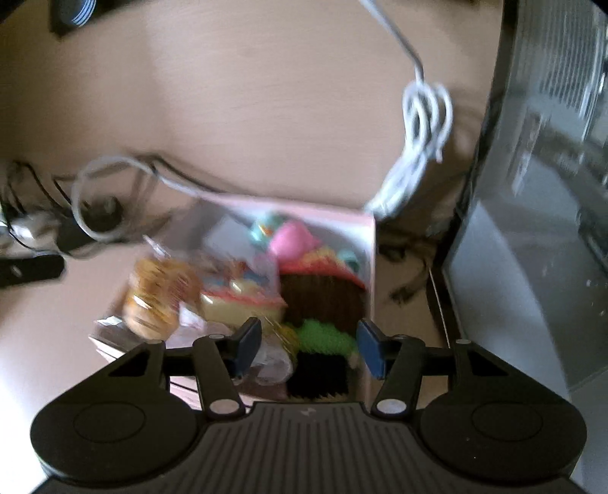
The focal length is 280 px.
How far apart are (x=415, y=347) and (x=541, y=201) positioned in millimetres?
228

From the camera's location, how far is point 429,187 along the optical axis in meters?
0.264

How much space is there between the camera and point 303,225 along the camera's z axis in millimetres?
275

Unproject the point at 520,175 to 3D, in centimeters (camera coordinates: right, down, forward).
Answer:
(19.0, -7.6, 18.8)

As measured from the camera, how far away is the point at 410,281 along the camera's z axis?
293 mm

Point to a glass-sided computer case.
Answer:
(531, 190)

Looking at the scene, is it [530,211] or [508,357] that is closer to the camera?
[508,357]

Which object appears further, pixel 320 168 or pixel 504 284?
pixel 320 168

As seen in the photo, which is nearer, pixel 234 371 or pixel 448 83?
pixel 234 371

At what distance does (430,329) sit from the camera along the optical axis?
25.1 centimetres

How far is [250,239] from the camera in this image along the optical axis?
0.278m

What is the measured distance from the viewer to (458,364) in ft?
0.232

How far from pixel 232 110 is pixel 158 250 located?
155 millimetres

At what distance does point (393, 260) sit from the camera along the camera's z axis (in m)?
0.318

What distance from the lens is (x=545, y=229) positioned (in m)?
0.176

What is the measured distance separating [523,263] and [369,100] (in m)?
0.192

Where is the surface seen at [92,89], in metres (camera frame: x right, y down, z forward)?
(-0.257, -0.210, 0.226)

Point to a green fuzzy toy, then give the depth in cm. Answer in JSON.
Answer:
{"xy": [326, 336], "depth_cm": 19.6}

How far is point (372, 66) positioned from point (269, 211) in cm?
17.4
